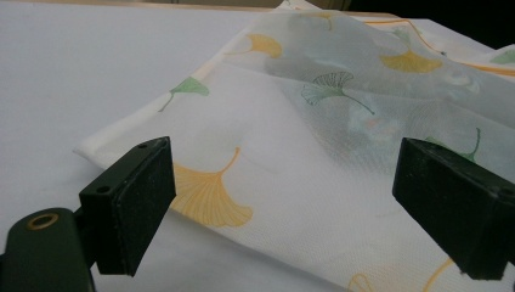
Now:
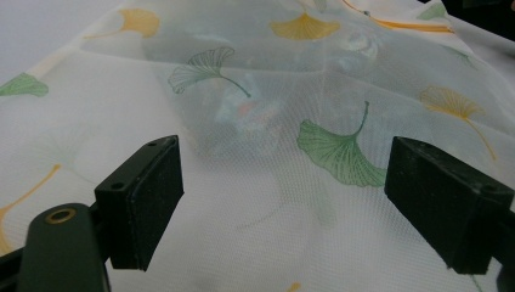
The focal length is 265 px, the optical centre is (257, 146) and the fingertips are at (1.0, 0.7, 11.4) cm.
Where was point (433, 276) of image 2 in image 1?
out of view
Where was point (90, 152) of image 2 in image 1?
[250, 142]
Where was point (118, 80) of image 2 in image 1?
[258, 90]
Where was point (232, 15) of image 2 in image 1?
[344, 46]
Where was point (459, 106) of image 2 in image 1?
out of view
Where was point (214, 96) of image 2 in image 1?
[343, 111]
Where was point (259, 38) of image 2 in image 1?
[372, 67]
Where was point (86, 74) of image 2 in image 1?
[233, 82]
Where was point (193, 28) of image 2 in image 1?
[312, 54]
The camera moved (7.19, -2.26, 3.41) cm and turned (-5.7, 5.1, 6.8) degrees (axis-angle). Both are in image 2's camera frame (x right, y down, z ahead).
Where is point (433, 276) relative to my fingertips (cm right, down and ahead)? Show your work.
In image 1: out of view, so can't triangulate
Estimated depth ~ 12.9 cm
Right of the camera ~ 8.7 cm
Down from the camera ~ 6.4 cm
Offset = (right, down, depth) - fingertips = (8.7, 6.4, 12.9) - (1.0, 0.7, 11.4) = (7.7, 5.7, 1.5) cm
Would closing now pinch that exact spot? no
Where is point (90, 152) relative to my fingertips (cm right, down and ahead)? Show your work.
In image 1: (250, 142)
Lens distortion: small
Without the rotation = (250, 142) rotated by (5.7, -5.1, -6.8) degrees = (224, 118)
Shift in x = 224 - 90 = 134 px
Pixels from centre = 224 - 257 = -33 px
Depth = (focal length * move right - pixels from centre * move ahead) / shift = (265 * 7.19 - (-33) * 3.41) / 134 = (1905.35 - (-112.53)) / 134 = 2017.88 / 134 = 15.1 cm
Right of the camera = (x - centre x) * depth / focal length = (90 - 257) * 15.1 / 265 = -9.5 cm
Down from the camera = (y - centre y) * depth / focal length = (152 - 146) * 15.1 / 265 = 0.3 cm
Offset = (right, down, depth) - fingertips = (-9.5, 0.3, 15.1) - (1.0, 0.7, 11.4) = (-10.5, -0.4, 3.7) cm
Would closing now pinch that exact spot? no
